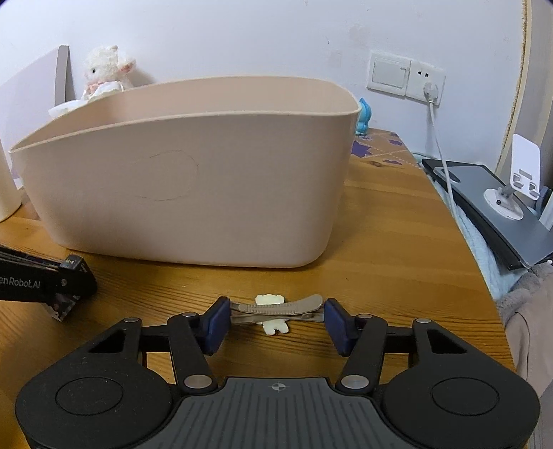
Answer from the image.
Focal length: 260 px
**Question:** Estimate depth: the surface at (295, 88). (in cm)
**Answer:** Somewhere near 28 cm.

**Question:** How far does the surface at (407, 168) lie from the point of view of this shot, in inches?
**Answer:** About 15 in.

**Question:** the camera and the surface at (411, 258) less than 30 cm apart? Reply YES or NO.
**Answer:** YES

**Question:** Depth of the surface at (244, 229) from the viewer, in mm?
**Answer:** Close to 164 mm.

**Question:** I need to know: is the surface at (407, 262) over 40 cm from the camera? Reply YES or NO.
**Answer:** NO

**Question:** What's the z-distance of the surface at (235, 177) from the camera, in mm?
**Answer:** 139 mm from the camera.

